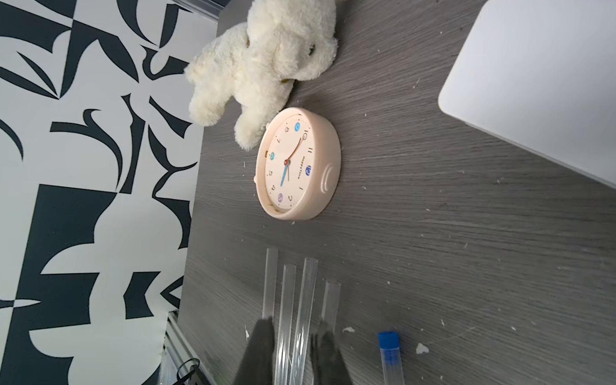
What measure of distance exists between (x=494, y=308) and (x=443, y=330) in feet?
0.138

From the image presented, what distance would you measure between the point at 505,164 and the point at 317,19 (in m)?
0.211

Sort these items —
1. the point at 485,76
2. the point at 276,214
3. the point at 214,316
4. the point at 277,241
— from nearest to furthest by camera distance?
the point at 485,76 < the point at 276,214 < the point at 277,241 < the point at 214,316

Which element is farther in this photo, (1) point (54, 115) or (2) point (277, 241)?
(1) point (54, 115)

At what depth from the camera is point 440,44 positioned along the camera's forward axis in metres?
0.242

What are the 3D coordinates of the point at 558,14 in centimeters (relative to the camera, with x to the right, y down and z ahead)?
(12.1, -8.0, 13.8)

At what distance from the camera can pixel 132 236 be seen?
2.195ft

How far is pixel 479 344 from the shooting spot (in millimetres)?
210

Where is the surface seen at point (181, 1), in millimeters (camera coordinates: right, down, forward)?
(-311, -438, 688)

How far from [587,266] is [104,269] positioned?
0.764m

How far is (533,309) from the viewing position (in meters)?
0.187

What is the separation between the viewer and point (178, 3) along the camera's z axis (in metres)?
0.687

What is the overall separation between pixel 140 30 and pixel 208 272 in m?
0.531

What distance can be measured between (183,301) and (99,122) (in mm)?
404

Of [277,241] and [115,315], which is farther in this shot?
[115,315]

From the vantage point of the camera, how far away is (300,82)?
1.298 ft

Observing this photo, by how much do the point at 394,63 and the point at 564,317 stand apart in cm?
21.7

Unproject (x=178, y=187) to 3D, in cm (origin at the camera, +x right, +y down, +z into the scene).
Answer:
(-31.6, -1.4, 71.8)

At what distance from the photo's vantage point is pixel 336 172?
0.309 metres

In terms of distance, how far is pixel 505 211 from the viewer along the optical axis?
0.659ft

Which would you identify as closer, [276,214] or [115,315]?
[276,214]

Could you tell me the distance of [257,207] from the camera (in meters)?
0.454

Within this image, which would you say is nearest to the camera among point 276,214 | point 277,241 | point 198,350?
point 276,214
